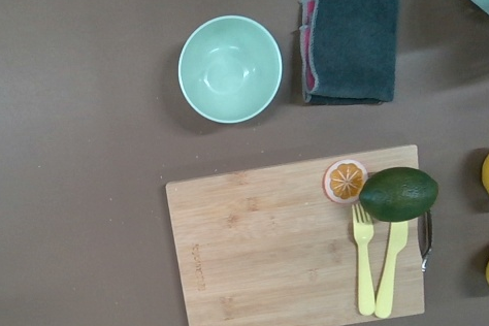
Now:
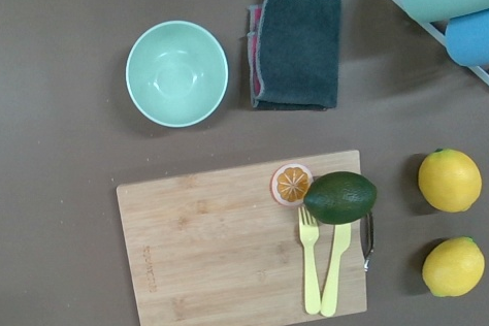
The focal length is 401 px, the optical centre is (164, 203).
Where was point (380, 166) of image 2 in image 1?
[439, 161]
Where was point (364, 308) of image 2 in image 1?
[421, 310]
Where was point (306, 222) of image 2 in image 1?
[361, 219]
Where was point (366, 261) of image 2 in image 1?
[424, 261]
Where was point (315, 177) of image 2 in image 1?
[370, 174]
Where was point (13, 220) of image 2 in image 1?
[63, 217]
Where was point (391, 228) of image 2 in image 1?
[451, 226]
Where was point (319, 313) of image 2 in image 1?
[373, 314]
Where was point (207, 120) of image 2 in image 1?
[259, 116]
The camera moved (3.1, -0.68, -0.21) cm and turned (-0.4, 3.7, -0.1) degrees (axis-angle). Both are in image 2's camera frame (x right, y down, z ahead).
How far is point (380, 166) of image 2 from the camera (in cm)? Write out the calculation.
In image 1: (439, 161)
Lens distortion: small
Corrected for the turn = (439, 161) rotated by (0.4, -3.7, 0.1) degrees = (403, 160)
Shift in x = 403 - 380 = 23 px
Pixels from centre = 403 - 164 = 239 px
Depth = (focal length × move right - pixels from centre × move ahead) / shift = (401 × 3.1 - 239 × (-0.21)) / 23 = (1243.1 - (-50.19)) / 23 = 1293.29 / 23 = 56.2 cm
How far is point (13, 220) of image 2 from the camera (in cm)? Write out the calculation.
In image 1: (63, 217)
Lens distortion: small
Corrected for the turn = (63, 217) rotated by (0.4, -3.7, 0.1) degrees = (35, 214)
Shift in x = 35 - 13 = 22 px
Pixels from centre = 35 - 164 = -129 px
Depth = (focal length × move right - pixels from centre × move ahead) / shift = (401 × 3.1 - (-129) × (-0.21)) / 22 = (1243.1 - 27.09) / 22 = 1216.01 / 22 = 55.3 cm
